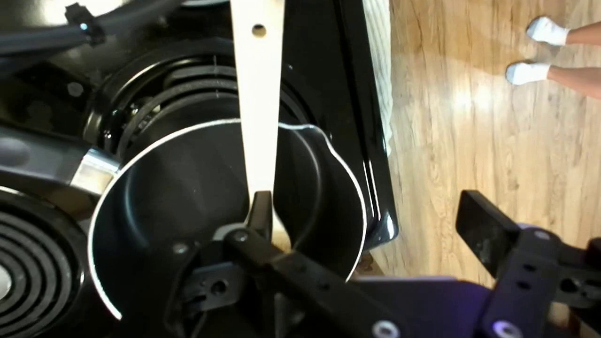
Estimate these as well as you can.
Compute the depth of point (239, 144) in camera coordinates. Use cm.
31.6
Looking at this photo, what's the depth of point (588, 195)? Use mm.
1975
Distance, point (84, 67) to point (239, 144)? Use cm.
13.8
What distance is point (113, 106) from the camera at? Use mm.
292
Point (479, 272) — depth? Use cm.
196.0
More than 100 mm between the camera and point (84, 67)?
Yes.
